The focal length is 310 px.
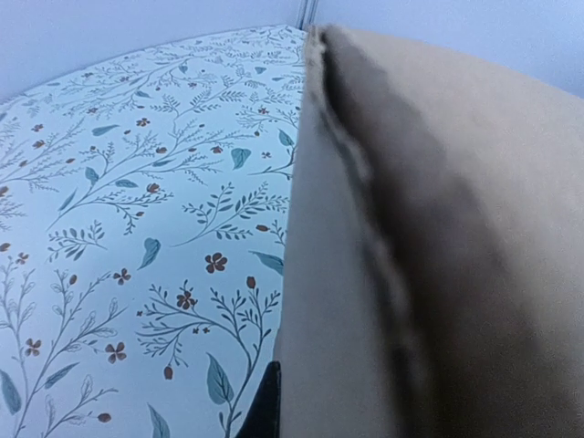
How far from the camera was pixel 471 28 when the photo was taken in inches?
18.31

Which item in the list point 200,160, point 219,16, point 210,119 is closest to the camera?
point 200,160

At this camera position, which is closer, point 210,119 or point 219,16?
point 210,119

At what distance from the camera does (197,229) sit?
0.232 m

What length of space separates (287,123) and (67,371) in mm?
322

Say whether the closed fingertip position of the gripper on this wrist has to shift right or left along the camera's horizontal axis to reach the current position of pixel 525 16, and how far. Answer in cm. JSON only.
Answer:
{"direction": "right", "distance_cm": 43.4}

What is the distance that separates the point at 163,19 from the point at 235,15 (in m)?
0.172

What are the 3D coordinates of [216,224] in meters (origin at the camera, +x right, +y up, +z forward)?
(-0.057, -0.007, 0.239)

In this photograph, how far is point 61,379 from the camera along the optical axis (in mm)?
136

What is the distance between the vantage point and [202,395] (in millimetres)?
154

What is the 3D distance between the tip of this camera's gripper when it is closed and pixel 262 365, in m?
0.091

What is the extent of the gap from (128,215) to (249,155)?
0.131 metres

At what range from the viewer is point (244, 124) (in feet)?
1.105

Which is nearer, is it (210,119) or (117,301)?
(117,301)

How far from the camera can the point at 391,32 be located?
1.915 feet

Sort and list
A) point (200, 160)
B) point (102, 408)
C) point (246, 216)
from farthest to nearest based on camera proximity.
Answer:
point (200, 160) > point (246, 216) > point (102, 408)

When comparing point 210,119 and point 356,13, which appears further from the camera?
point 356,13

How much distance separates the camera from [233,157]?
0.970 ft

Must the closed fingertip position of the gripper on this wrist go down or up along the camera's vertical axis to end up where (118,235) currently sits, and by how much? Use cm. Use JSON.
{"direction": "up", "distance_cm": 3.6}

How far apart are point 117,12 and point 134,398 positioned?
1.731 feet

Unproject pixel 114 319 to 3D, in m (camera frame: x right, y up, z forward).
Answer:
(-0.113, -0.068, 0.172)

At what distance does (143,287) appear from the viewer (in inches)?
7.52

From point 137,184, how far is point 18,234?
11.7cm

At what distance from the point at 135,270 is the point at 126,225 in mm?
43

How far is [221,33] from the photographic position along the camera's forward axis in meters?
0.560

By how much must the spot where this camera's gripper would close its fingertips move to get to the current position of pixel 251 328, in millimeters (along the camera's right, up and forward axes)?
(-25, -20, 96)

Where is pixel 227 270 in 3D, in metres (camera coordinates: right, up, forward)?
(-0.043, -0.039, 0.213)
